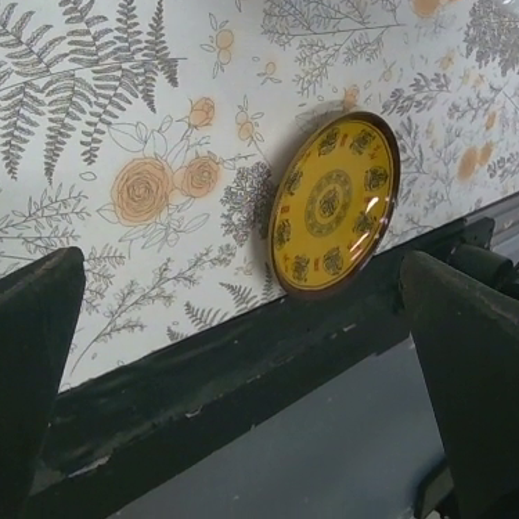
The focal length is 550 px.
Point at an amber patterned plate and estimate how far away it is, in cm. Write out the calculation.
Position in the image: (338, 190)
Edges: (304, 296), (365, 112)
Size in the image = √((365 - 304)² + (296 - 112)²) = 194 px
Real size ≈ 14.8 cm
Distance = focal length × real size / size in the image = 550 × 14.8 / 194 = 42.0 cm
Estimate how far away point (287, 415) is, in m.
0.493
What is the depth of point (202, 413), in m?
0.407
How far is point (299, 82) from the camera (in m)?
0.366
